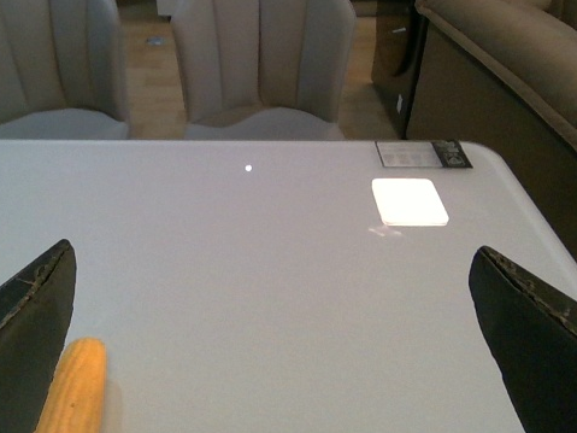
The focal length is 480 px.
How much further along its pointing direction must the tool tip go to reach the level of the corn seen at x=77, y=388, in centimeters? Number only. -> 17.1
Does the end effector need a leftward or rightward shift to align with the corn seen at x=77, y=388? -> left
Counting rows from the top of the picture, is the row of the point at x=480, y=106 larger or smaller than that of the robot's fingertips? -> smaller
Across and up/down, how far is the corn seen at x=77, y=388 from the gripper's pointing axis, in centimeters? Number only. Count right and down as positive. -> (-13.9, 30.2)
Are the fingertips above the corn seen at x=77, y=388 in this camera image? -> yes
